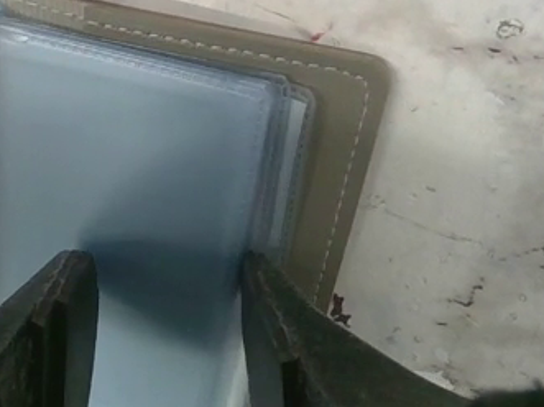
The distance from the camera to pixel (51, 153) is 14.5 centimeters.
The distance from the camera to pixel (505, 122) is 13.3 centimeters.
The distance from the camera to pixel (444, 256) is 14.8 centimeters.
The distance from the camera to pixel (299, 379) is 8.4 centimeters.
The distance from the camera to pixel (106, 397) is 17.2 centimeters.
